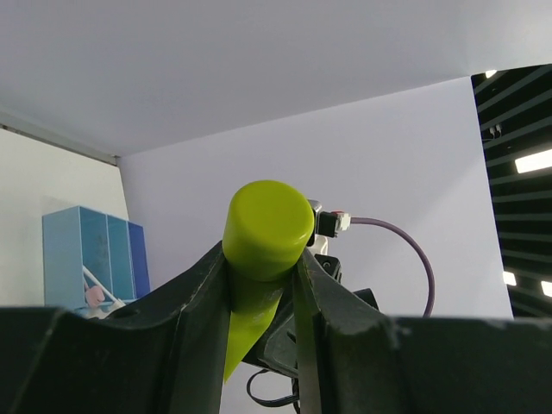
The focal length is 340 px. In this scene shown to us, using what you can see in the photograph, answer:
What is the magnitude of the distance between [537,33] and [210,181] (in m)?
0.808

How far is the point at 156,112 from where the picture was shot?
697 millimetres

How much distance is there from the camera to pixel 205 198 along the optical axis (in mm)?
891

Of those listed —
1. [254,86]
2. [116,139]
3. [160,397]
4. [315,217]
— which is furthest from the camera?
[116,139]

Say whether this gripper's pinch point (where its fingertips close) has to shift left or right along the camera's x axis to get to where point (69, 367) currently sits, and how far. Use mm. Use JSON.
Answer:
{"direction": "left", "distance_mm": 18}

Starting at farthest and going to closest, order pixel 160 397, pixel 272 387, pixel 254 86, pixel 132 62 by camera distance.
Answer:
1. pixel 272 387
2. pixel 254 86
3. pixel 132 62
4. pixel 160 397

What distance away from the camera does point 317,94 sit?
2.582ft

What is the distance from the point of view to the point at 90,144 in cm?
77.9

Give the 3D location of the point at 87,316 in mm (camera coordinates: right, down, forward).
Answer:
(-297, 167, 534)

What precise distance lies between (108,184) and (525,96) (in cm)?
271.8

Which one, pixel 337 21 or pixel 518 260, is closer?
pixel 337 21

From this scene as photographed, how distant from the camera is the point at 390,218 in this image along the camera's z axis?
870 mm

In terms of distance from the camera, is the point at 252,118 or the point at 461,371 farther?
the point at 252,118

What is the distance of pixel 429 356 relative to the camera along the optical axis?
3.0cm

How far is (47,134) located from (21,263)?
0.270 m

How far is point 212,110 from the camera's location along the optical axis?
29.63 inches

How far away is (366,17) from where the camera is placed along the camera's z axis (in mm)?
528

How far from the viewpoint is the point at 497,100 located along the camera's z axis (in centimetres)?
255.4

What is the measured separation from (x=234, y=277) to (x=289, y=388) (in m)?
0.846

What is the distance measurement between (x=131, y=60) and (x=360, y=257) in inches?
26.60

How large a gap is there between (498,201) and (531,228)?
378 mm

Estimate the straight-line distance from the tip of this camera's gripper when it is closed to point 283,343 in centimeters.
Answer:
10.3

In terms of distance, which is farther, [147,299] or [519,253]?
[519,253]

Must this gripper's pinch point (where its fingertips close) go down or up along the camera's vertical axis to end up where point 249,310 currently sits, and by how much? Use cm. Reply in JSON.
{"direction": "down", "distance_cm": 2.3}

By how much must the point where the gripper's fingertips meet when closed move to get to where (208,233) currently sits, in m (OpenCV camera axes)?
(-0.167, 0.041, 0.735)

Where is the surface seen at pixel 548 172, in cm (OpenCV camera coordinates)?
(190.0, -26.2, 231.7)

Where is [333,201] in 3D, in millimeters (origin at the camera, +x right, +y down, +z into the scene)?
(153, -25, 882)
